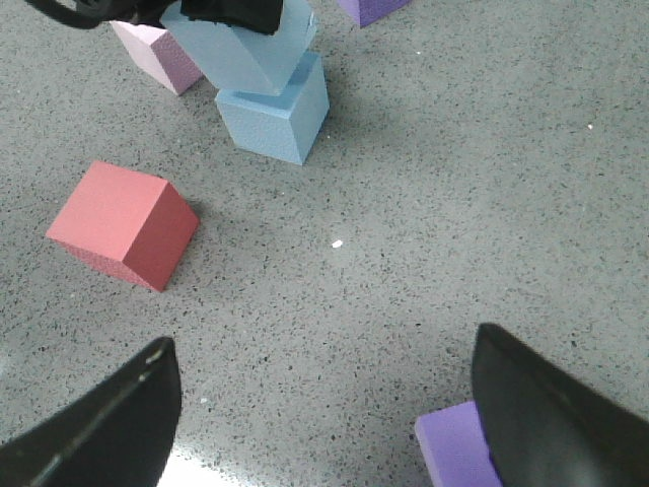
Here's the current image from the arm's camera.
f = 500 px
Compute the depth of pixel column 454, row 374 in camera coordinates. Tell me briefly.
Answer:
About 31.4 cm.
Of pixel column 124, row 127 and pixel column 313, row 74, which has the smaller depth? Answer in a sentence.
Answer:
It looks like pixel column 313, row 74 is nearer.
Is pixel column 413, row 25 nearer to the point the photo was taken from than pixel column 314, row 220? (Y/N)
Answer:
N
Does pixel column 98, row 144 fall at a range of less than 90 cm from the camera? (Y/N)
Answer:
Y
How far from the camera would you say pixel column 424, row 131 is? Answer in a sentence.
Answer:
Pixel column 424, row 131 sits about 39.7 cm away.
